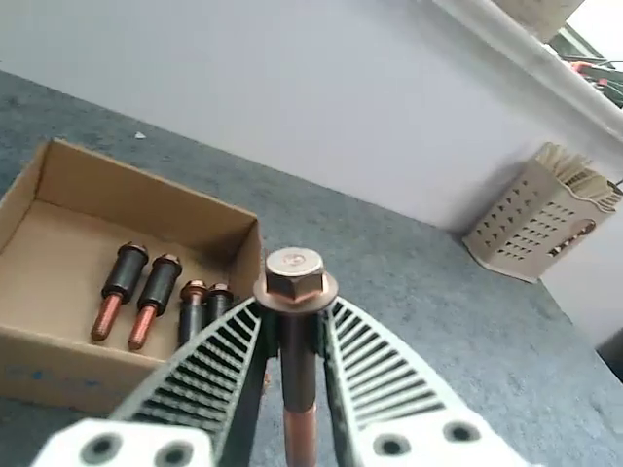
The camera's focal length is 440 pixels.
Width-wise, the beige perforated holder at [537, 223] comes in at 153 millimetres.
The beige perforated holder at [537, 223] appears at a camera distance of 617 millimetres.
Seen from the camera, the cardboard box at [79, 203] lies at a depth of 305 millimetres.
Along the camera's viewing axis, the copper bolt at [146, 316] is 269 millimetres out.
